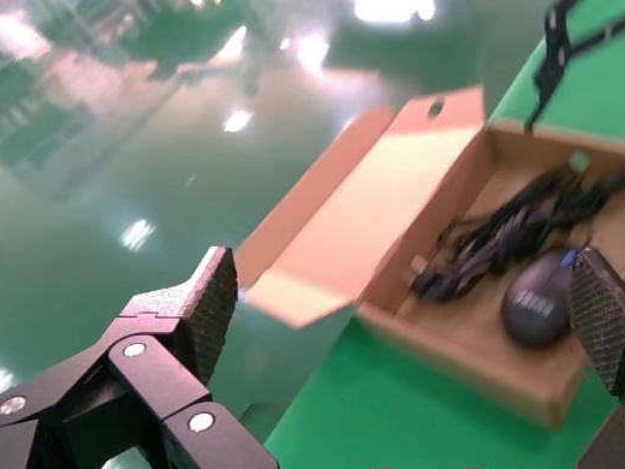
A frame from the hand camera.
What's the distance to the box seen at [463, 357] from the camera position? Looks like 377 mm.
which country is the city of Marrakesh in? Morocco
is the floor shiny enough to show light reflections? Yes, it is
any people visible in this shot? No, none visible
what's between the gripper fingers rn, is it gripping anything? Doesn't look like it's gripping anything
